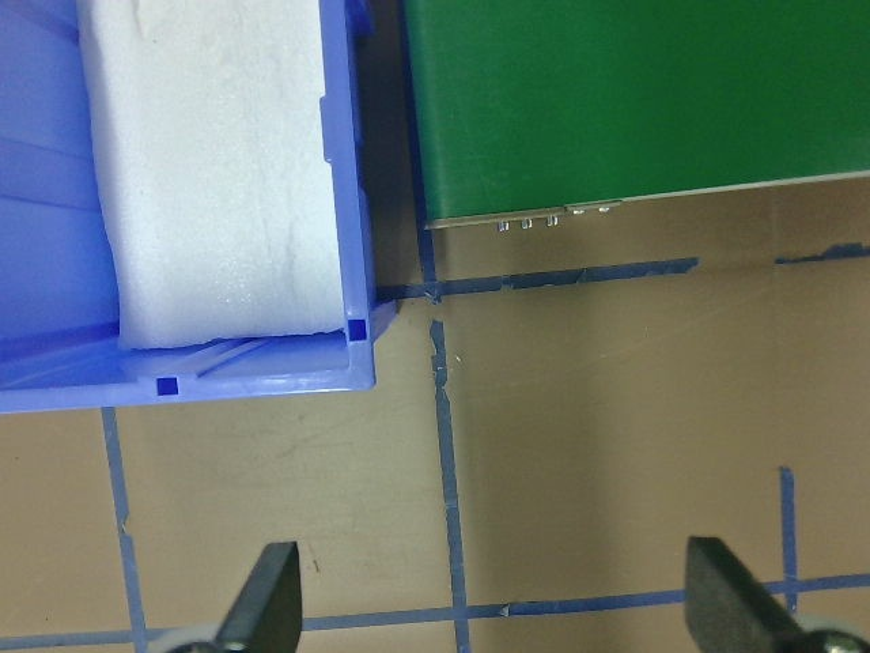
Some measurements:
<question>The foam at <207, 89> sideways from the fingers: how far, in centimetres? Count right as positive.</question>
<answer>-16.0</answer>
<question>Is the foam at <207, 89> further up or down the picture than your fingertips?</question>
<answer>up</answer>
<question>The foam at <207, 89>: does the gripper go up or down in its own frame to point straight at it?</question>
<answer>up</answer>
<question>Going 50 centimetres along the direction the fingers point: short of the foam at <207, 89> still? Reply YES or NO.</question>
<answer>NO</answer>
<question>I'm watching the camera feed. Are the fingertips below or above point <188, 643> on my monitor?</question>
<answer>above</answer>
